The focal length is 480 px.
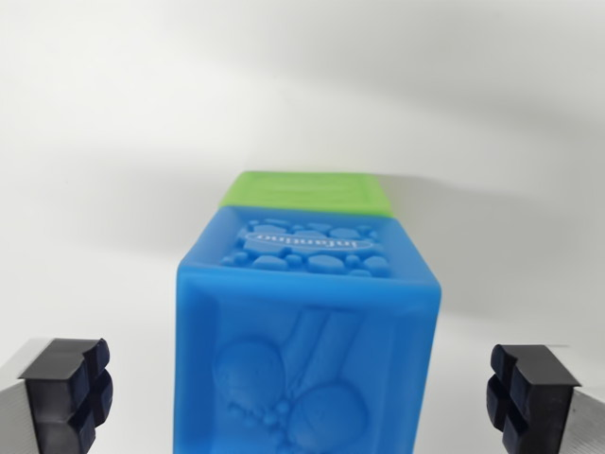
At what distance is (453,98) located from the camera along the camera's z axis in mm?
186

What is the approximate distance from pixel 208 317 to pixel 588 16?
0.176 metres

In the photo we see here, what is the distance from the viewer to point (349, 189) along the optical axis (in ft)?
0.556

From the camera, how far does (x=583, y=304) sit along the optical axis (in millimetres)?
211

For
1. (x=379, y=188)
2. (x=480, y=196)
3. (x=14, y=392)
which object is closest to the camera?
(x=14, y=392)

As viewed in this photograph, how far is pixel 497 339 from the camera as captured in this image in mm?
216

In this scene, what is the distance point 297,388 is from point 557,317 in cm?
15.6

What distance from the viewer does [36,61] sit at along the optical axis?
184mm

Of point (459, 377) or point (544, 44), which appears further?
point (459, 377)

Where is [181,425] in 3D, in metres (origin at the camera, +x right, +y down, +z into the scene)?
(-0.028, 0.042, 0.104)

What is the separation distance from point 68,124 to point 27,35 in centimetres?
3.5

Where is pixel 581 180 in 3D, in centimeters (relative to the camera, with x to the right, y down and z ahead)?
(11.0, -2.0, 19.5)

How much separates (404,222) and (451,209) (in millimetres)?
20

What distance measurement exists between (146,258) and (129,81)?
0.237 feet

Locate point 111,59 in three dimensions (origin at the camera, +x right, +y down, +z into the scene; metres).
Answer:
(-0.075, -0.064, 0.183)

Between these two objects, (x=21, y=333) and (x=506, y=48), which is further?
(x=21, y=333)

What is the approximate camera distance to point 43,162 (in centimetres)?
19.5

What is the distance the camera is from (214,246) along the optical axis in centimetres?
10.9

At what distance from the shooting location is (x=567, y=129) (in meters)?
0.189

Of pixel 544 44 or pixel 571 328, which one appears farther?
pixel 571 328

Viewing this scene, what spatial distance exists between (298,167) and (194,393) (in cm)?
11.2

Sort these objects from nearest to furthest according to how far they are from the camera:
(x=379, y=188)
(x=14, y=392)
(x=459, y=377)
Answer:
(x=14, y=392) < (x=379, y=188) < (x=459, y=377)

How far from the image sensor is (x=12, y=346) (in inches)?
8.60
